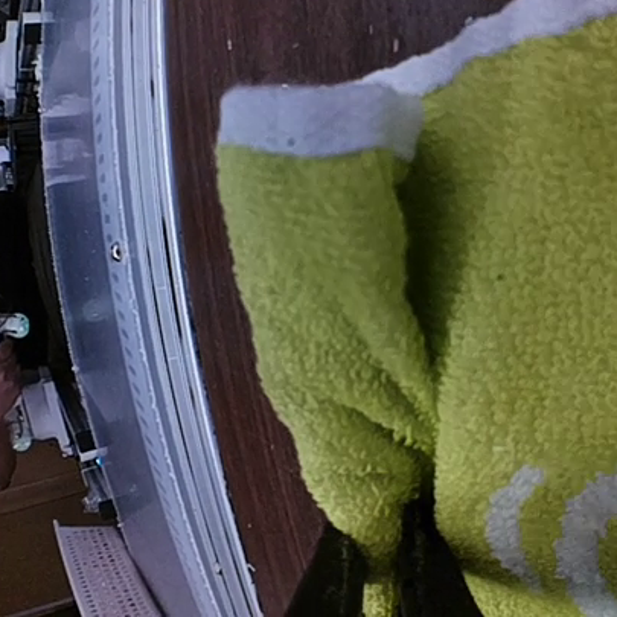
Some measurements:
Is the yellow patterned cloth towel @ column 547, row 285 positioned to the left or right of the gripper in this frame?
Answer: Hmm, right.
